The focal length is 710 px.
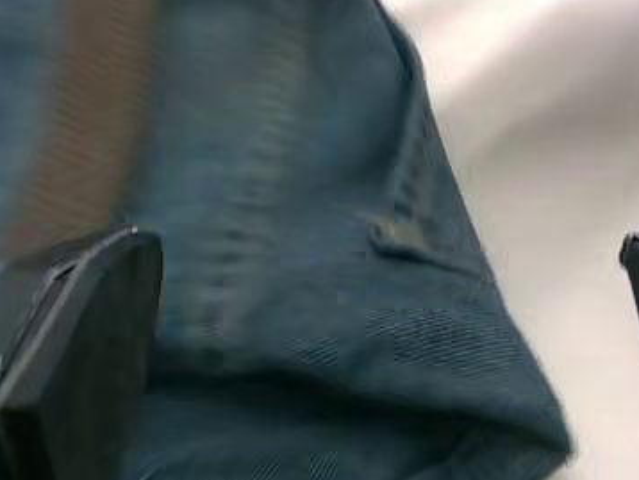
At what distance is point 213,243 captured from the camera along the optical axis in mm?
183

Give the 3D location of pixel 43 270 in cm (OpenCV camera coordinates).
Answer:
(-2.9, 0.3, 7.4)

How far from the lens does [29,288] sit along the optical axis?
0.233 ft

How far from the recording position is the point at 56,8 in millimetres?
225

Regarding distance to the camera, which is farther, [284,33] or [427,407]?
[284,33]

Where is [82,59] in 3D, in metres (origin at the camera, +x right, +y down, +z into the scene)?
(-0.071, -0.054, 0.215)

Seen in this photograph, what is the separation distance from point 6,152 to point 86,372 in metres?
0.147

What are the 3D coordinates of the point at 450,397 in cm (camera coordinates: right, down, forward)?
(3.1, 3.7, 16.4)

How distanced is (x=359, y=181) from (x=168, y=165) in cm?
5.7

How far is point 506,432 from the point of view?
0.165 metres

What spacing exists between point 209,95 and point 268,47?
0.100 ft

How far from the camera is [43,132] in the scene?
0.200 metres

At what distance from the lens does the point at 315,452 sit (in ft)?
0.543

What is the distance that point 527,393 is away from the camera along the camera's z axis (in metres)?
0.165

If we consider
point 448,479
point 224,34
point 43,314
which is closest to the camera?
point 43,314

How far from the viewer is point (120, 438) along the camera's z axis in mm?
81

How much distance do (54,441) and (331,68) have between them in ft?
0.632

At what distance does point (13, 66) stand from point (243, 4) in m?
0.076

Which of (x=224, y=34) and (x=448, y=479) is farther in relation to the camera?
(x=224, y=34)

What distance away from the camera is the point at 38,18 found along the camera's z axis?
223 mm

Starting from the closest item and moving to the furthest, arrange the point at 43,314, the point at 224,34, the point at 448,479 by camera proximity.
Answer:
1. the point at 43,314
2. the point at 448,479
3. the point at 224,34
